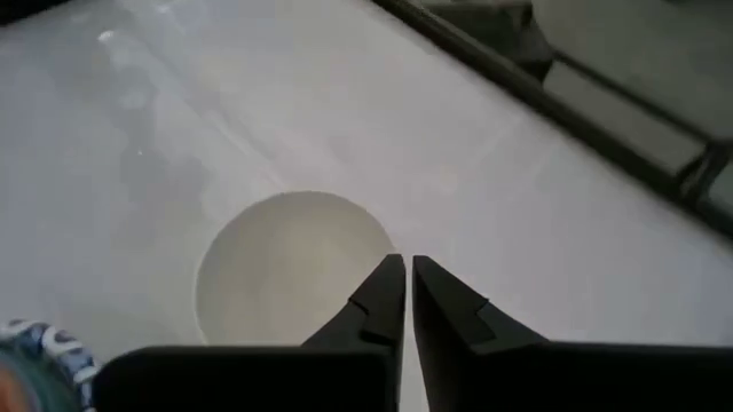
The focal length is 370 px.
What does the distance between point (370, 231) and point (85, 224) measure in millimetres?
318

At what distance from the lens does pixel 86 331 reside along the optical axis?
0.335m

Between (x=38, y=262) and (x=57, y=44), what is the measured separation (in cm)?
36.9

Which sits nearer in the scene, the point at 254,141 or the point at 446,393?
the point at 446,393

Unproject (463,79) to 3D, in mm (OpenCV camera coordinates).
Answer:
(137, -184, 541)

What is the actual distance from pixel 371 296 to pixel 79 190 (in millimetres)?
486

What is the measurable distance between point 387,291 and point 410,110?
0.455 metres

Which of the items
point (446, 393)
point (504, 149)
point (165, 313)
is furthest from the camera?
point (504, 149)

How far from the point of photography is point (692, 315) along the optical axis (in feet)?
1.145

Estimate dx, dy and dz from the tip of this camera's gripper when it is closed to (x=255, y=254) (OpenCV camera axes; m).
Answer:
(-0.107, 0.022, 0.209)

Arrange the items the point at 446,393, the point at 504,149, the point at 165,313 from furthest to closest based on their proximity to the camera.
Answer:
the point at 504,149 > the point at 165,313 > the point at 446,393

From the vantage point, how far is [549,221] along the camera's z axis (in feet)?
1.336

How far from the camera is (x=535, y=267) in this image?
0.376 metres

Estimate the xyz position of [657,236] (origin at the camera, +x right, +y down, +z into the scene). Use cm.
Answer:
(31.1, 3.2, 39.8)

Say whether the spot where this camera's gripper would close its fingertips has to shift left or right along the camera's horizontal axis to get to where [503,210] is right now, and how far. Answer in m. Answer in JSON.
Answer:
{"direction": "right", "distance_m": 0.139}

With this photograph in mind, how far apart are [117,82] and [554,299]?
2.017ft

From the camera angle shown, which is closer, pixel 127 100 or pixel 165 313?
pixel 165 313

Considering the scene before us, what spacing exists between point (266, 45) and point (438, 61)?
0.266 meters

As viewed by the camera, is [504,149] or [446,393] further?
[504,149]

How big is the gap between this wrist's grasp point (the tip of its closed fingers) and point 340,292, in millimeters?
254

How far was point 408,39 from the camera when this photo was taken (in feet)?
1.959

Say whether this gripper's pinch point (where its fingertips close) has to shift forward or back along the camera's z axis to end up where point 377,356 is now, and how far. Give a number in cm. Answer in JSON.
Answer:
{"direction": "back", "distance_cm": 7.4}

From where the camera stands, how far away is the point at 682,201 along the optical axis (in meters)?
0.418

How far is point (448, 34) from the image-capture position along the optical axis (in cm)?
55.4

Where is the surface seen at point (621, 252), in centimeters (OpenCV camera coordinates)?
(26.3, 4.8, 38.7)

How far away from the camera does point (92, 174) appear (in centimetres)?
44.0

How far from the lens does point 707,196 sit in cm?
41.4
